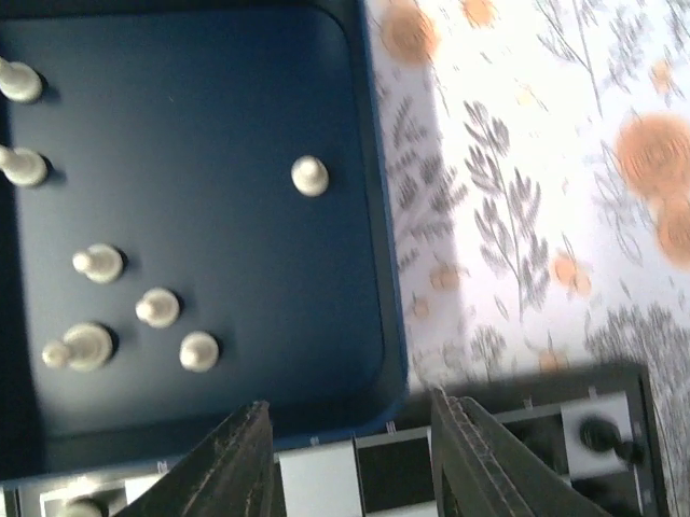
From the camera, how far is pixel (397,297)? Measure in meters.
It's about 0.178 meters away.
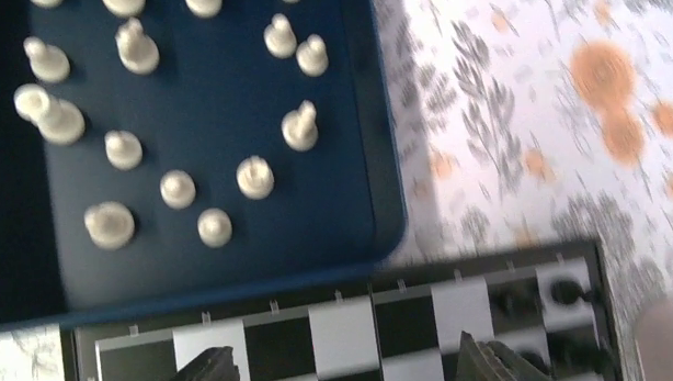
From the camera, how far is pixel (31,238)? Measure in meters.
It's about 0.219 meters away.
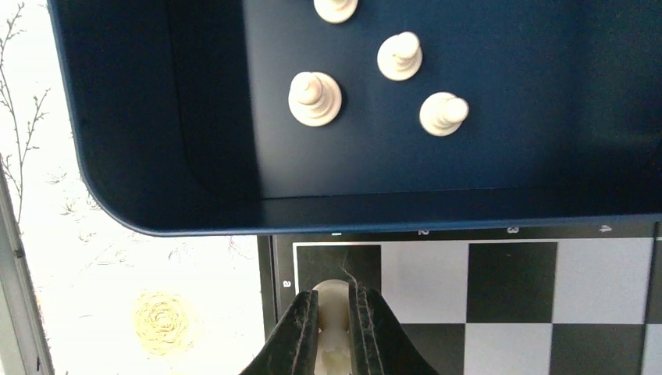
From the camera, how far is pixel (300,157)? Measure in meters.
It's about 0.134 meters away.
